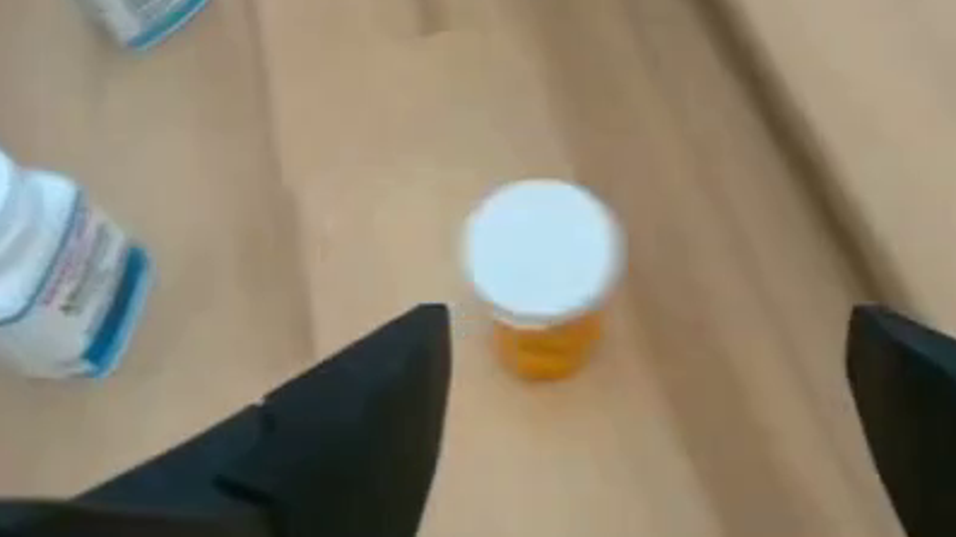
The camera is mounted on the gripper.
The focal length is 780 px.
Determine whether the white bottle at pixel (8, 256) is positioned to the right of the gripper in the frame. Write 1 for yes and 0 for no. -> 0
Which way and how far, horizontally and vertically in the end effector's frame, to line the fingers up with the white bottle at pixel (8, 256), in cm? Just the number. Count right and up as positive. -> -17.0, -3.3
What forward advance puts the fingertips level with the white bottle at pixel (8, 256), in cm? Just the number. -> 9.9
